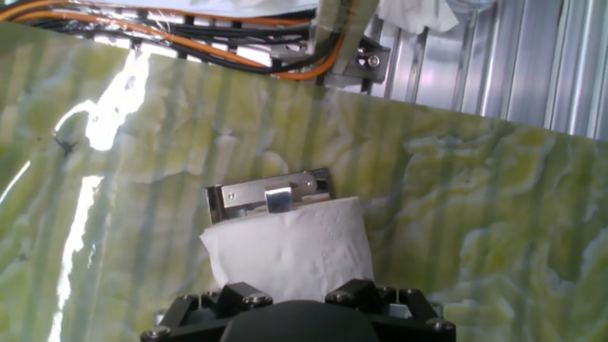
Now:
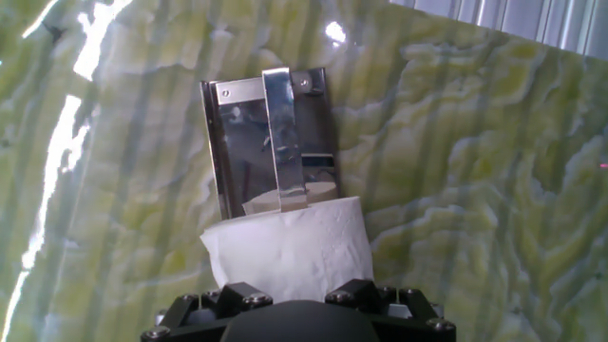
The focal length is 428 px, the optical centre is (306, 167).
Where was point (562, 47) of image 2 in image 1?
[571, 133]
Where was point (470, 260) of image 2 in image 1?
out of view
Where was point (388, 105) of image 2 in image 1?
[394, 200]
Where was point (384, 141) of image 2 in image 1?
[392, 236]
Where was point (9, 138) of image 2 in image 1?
[26, 251]
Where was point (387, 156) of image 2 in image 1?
[395, 252]
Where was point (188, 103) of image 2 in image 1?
[195, 208]
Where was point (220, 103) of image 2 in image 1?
[226, 205]
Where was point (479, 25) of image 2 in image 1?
[483, 115]
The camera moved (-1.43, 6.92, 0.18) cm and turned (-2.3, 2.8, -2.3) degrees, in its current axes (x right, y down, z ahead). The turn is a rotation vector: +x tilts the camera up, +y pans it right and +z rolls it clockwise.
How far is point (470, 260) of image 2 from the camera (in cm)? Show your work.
Match in image 1: out of view, so can't triangulate
Depth by eye ≈ 37.3 cm
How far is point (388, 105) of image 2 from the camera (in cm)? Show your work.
Match in image 1: (394, 200)
Lens distortion: small
Corrected for the turn = (394, 200) rotated by (2.3, -2.8, 2.3) degrees = (371, 186)
Disparity in y = 186 − 105 = 81 px
Pixels from centre = 186 − 167 = 19 px
Depth = (focal length × move down − pixels from centre × move ahead) ÷ disparity = (428 × 6.92 − 19 × 0.18) ÷ 81 = (2961.76 − 3.42) ÷ 81 = 2958.34 ÷ 81 = 36.5 cm
